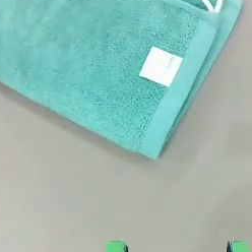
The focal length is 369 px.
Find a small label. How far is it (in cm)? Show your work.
Position in the image: (162, 67)
Edges: (145, 60), (176, 73)
Apparent span = √((176 − 145)² + (73 − 60)²) = 34 px
Physical span ≈ 3.2 cm
Distance from the camera = focal length × physical span ÷ apparent span = 369 × 3.2 ÷ 34 = 34.7 cm
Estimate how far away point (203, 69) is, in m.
0.34
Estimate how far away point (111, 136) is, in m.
0.35
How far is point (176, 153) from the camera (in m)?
0.35
